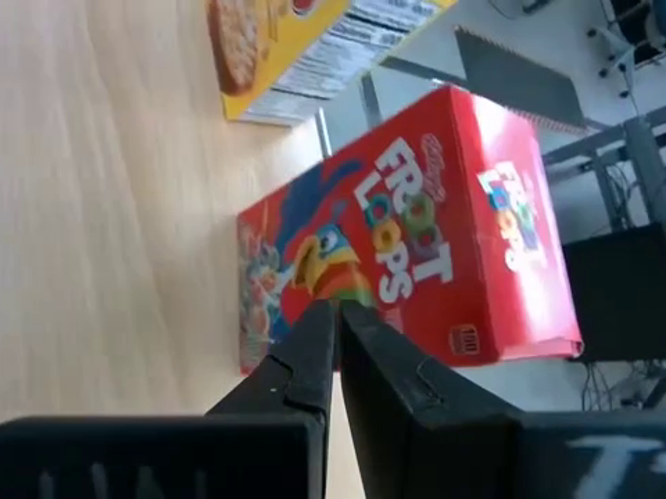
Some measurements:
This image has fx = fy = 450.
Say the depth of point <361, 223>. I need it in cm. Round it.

Approximately 14 centimeters.

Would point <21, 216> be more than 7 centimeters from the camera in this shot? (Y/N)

Y.

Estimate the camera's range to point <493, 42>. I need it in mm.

Approximately 2746 millimeters.

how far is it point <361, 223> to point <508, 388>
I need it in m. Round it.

Approximately 2.01 meters.

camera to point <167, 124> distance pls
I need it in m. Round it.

Approximately 0.19 meters.

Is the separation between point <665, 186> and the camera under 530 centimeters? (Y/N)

Y.

